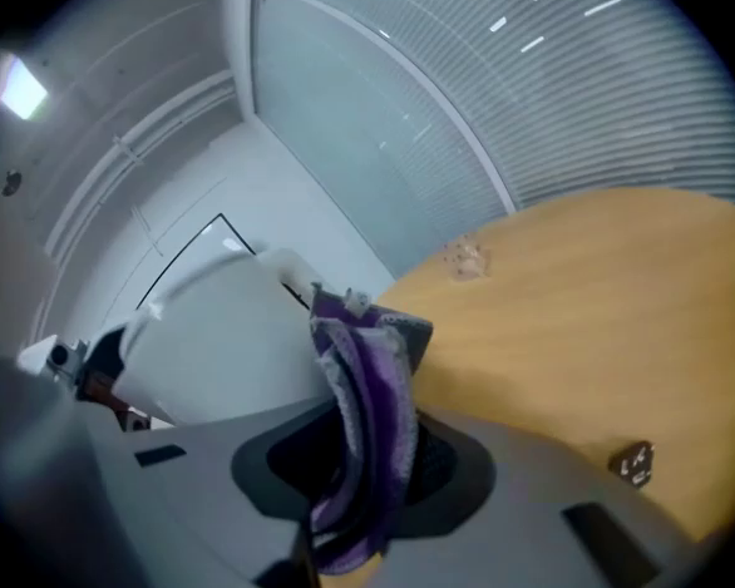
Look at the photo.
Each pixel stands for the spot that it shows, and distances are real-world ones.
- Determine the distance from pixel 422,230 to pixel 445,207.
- 219mm.
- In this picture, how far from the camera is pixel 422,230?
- 942mm.
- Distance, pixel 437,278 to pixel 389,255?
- 945mm.
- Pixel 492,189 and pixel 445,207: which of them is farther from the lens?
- Pixel 445,207.
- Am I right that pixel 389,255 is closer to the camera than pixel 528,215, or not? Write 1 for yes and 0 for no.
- 0
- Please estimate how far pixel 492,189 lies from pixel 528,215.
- 175mm.
